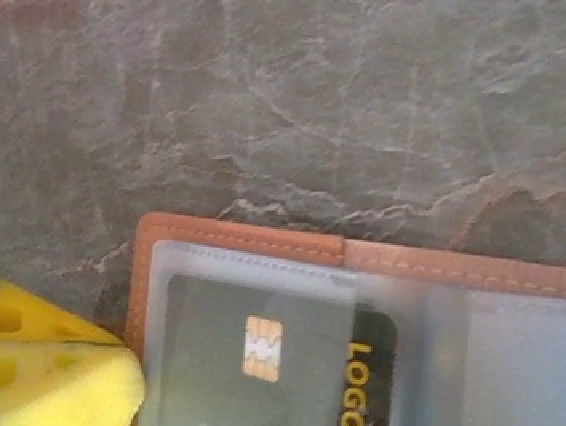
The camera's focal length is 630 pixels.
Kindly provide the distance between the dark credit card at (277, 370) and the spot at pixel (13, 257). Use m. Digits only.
0.106
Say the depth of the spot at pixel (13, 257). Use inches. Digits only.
7.3
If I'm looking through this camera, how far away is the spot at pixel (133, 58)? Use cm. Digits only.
15.5
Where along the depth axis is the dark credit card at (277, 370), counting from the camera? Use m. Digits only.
0.113
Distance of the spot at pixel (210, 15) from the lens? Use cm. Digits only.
14.0
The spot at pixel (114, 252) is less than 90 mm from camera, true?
no
